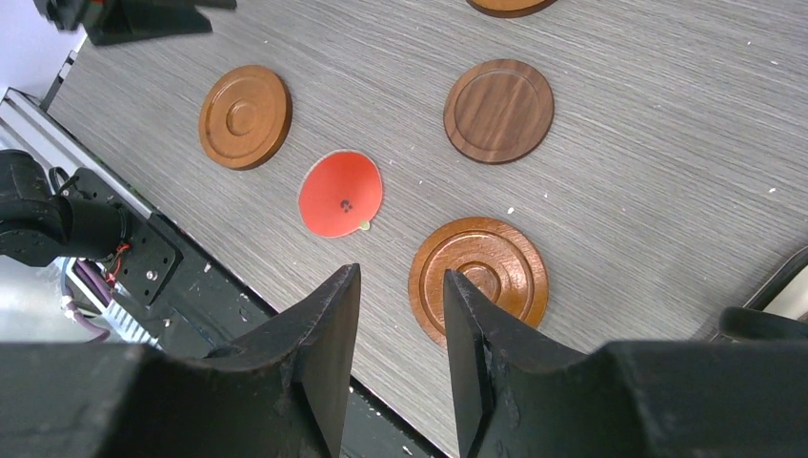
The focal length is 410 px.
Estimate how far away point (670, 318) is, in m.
0.29
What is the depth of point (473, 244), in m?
0.33
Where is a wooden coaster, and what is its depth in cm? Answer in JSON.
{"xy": [497, 112], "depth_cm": 33.9}
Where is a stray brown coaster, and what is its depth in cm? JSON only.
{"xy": [480, 247], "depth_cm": 32.7}
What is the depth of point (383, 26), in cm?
39.1
